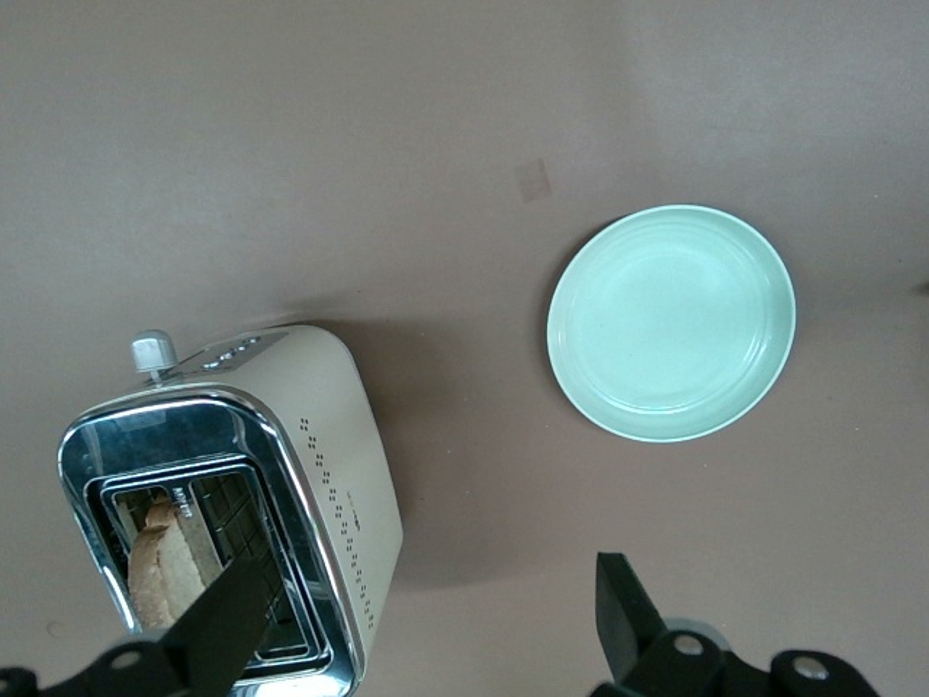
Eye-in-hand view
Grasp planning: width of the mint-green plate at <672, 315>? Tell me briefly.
The mint-green plate at <672, 315> is roughly 20.1 cm across.
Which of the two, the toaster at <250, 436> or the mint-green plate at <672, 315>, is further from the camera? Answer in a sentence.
As for the toaster at <250, 436> and the mint-green plate at <672, 315>, the farther away is the mint-green plate.
